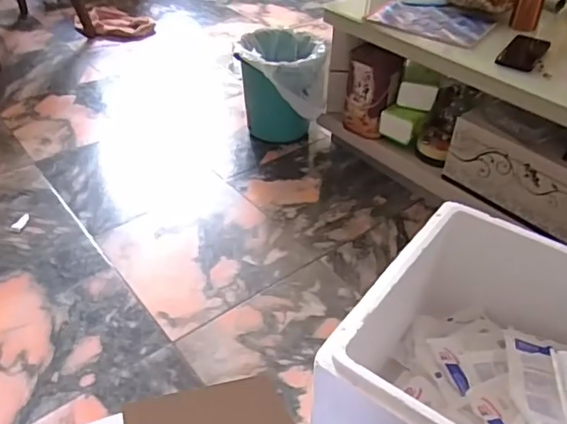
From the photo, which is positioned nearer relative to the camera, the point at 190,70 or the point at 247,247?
the point at 247,247

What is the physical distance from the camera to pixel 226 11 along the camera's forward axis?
236.4 centimetres

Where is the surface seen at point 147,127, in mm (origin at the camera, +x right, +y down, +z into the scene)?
(-567, -351, 2209)

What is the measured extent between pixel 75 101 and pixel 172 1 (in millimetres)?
903

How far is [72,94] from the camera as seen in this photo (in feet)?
5.924

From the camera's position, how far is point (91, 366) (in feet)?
3.355

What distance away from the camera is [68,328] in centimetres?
108.8

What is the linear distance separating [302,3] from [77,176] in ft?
4.625

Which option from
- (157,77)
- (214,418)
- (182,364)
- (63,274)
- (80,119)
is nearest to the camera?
(214,418)

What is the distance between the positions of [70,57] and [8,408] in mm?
1423

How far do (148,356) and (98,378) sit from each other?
0.098 meters

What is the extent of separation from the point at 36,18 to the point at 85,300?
1647 mm

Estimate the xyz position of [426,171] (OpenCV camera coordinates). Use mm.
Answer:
(361, -104, 1343)

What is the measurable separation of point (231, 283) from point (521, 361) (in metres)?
0.600

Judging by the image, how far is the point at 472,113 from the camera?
3.847 feet

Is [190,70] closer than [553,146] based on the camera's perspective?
No

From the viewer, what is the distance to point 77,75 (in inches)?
74.98

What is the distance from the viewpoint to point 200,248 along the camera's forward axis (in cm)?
126.9

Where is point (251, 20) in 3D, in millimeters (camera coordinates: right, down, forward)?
(-141, -831, 2309)

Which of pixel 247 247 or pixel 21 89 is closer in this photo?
pixel 247 247

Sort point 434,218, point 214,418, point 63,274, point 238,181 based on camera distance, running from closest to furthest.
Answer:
point 214,418 → point 434,218 → point 63,274 → point 238,181

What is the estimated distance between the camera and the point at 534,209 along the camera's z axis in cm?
113.4

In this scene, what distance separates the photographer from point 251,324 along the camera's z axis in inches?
43.26
